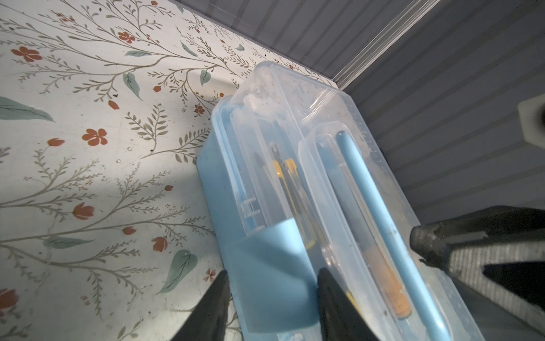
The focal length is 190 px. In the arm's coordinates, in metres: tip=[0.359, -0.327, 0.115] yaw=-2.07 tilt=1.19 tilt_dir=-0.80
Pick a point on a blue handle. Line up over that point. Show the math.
Blue handle: pixel (398, 246)
Going straight down, the gripper lands at: (271, 281)
Offset right in the image ≈ 0.055 m
Offset up in the image ≈ 0.015 m
Image right, in the arm's axes = (cos(yaw), sin(yaw)) = (cos(-2.07), sin(-2.07)) = (-0.479, -0.878)
Image up, in the arm's axes = (-sin(yaw), cos(yaw)) = (0.878, -0.479)
Move = offset right × image right + offset up × image up = 0.055 × (-0.479, -0.878) + 0.015 × (0.878, -0.479) = (-0.013, -0.055) m
New position = tip + move = (0.359, -0.327) + (-0.013, -0.055) = (0.346, -0.382) m
Length of the move = √((-0.013)² + (-0.055)²) = 0.057 m
Lined up before the move (within 0.02 m)? 0.057 ≥ 0.02, so no
